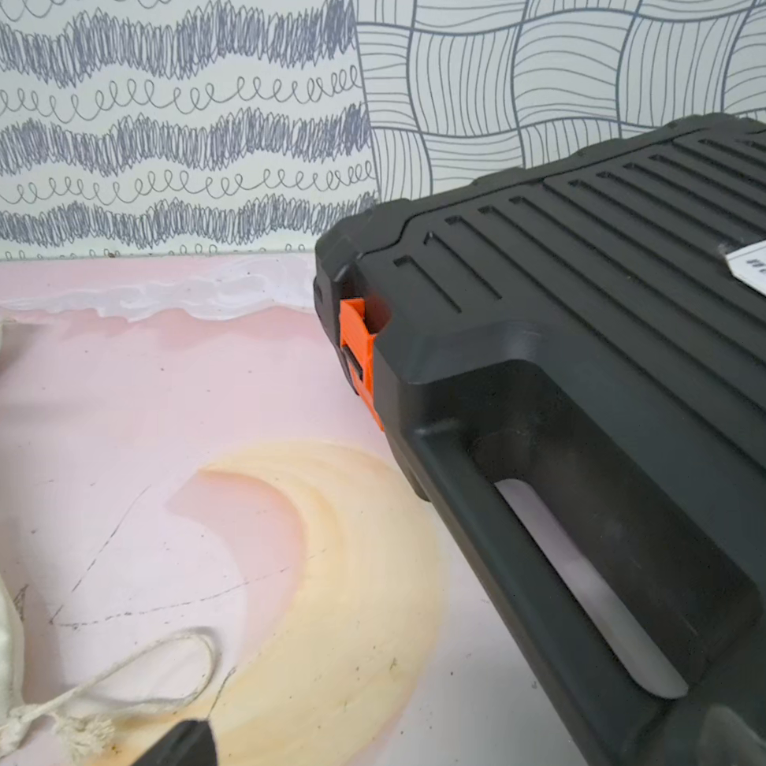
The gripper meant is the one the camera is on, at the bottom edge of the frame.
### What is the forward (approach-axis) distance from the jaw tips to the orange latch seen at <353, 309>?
roughly 15.9 centimetres

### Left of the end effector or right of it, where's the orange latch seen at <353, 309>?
left

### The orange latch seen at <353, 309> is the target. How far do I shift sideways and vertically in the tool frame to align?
left 4.4 centimetres / up 3.6 centimetres

